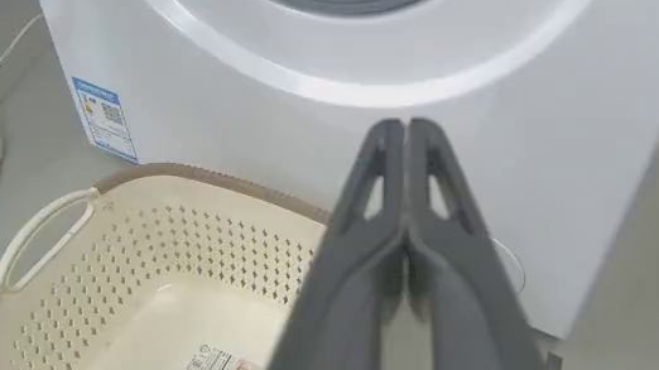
1. Which is farther out, the surface at x=11, y=220 or the surface at x=557, y=123?
A: the surface at x=11, y=220 B: the surface at x=557, y=123
A
2. Tell me whether the surface at x=368, y=17 is closer to the camera than the surface at x=59, y=275.
A: No B: Yes
B
3. please estimate depth for the surface at x=349, y=125
A: 13.9 cm B: 55.5 cm C: 22.0 cm D: 35.0 cm
B
4. Depth of the surface at x=506, y=76 from the viewer?
A: 15.7 cm B: 26.3 cm C: 9.4 cm D: 43.9 cm
D
5. Can you tell how far the surface at x=365, y=78 is from the camera?
A: 86.1 cm B: 53.0 cm C: 139.9 cm
B
6. In three-dimensional space, how far apart are the surface at x=365, y=78 and the surface at x=368, y=17?
A: 2.9 cm B: 5.8 cm
B
